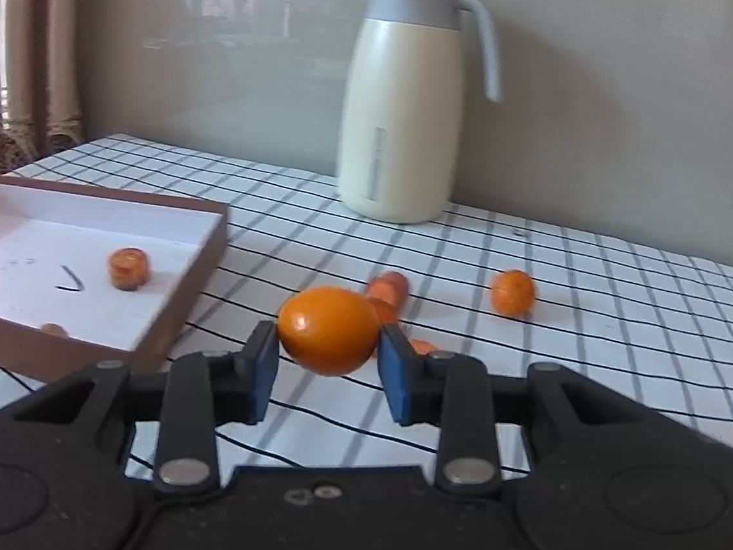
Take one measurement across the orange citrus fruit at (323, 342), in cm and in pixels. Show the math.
Real span: about 2.7 cm
Edge pixels: (315, 373), (338, 287)
Apparent span = sqrt((338 - 315)^2 + (373 - 287)^2) = 89 px
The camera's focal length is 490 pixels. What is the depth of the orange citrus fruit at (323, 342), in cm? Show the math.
Distance = focal length * real span / apparent span = 490 * 2.7 / 89 = 14.9 cm
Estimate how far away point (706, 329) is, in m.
0.365
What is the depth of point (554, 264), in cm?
47.7
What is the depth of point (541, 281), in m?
0.443
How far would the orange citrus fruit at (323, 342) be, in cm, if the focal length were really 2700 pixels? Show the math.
Distance = focal length * real span / apparent span = 2700 * 2.7 / 89 = 81.9 cm
